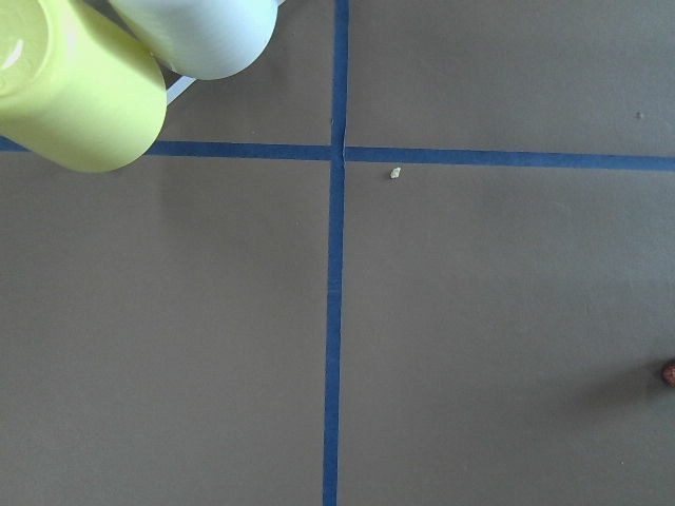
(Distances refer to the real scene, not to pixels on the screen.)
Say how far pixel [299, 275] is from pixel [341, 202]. 5.7cm
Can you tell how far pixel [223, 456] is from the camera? 33.4cm
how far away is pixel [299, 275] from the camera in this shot 33.2cm
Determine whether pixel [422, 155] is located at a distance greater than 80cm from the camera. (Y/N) N
